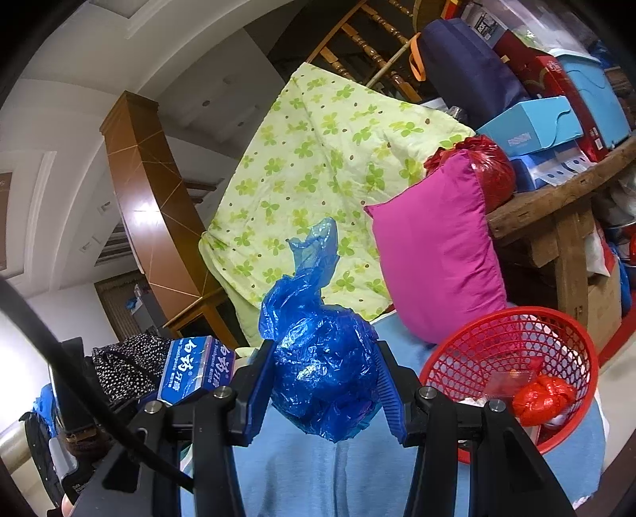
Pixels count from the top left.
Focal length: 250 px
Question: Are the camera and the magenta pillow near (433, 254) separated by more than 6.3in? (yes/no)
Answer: yes

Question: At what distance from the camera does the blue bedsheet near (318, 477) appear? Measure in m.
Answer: The distance from the camera to the blue bedsheet near (318, 477) is 0.330m.

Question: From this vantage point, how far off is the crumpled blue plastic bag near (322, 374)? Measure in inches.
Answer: In this image, the depth of the crumpled blue plastic bag near (322, 374) is roughly 4.0in.

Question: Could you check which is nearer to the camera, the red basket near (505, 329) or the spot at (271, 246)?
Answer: Comparing the red basket near (505, 329) with the spot at (271, 246), the nearer to the camera is the red basket near (505, 329).

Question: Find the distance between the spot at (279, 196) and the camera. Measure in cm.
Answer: The spot at (279, 196) is at a depth of 120.6cm.

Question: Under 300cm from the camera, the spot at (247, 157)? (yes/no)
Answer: yes

